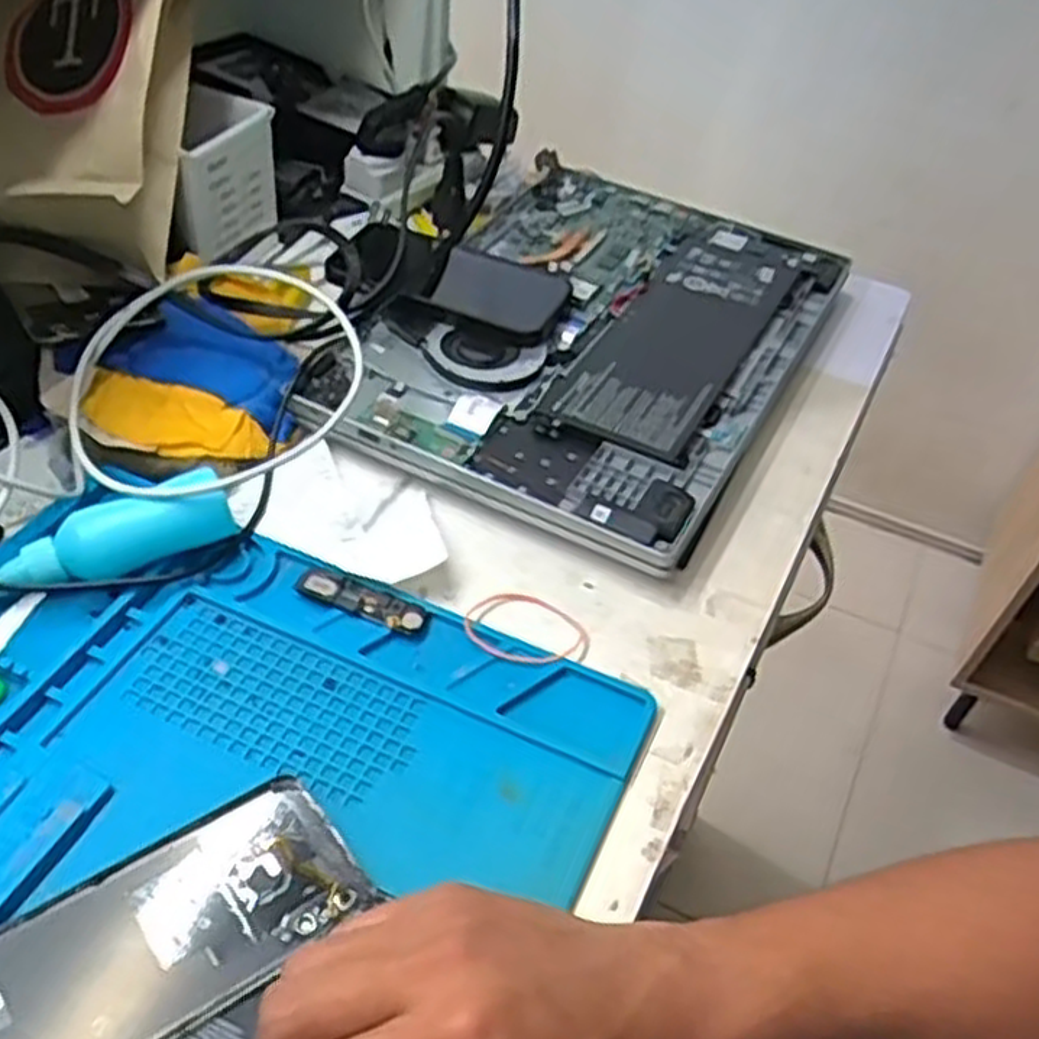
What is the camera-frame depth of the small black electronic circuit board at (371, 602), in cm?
47.6
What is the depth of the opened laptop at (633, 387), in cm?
63.3
